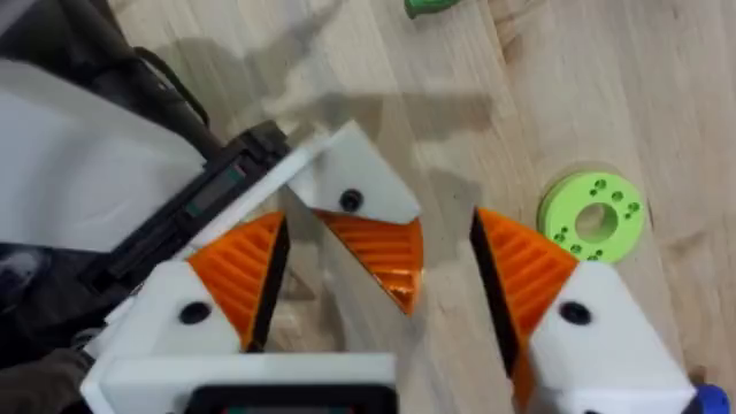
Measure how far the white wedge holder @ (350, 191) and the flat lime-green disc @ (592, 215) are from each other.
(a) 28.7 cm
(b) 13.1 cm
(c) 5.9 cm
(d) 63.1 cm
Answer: a
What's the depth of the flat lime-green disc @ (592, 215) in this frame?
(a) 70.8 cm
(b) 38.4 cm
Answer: b
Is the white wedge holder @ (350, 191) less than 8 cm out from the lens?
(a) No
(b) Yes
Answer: a
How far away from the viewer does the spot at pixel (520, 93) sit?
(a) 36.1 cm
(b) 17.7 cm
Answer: a
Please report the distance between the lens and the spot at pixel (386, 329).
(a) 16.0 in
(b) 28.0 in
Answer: a
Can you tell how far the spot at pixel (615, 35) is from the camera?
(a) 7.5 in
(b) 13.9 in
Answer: b
